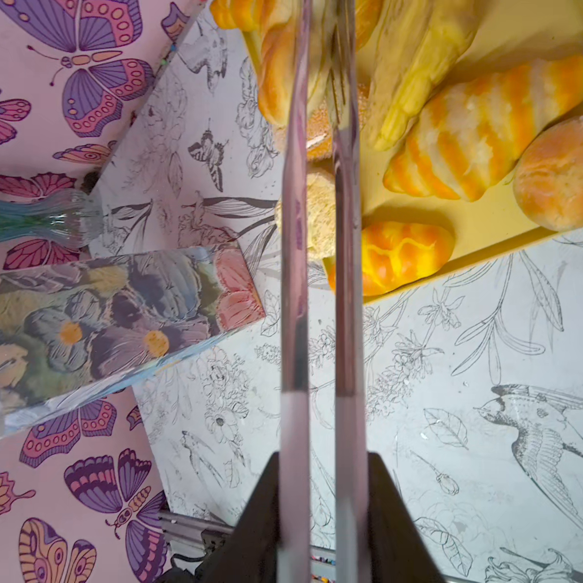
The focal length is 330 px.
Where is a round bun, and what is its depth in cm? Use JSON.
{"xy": [579, 166], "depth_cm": 20.3}
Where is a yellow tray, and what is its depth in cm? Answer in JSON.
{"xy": [527, 29], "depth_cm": 23.6}
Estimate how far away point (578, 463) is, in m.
0.266
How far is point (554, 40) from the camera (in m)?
0.228
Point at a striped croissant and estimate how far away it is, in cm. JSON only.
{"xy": [482, 120], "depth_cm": 22.6}
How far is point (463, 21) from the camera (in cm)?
20.9
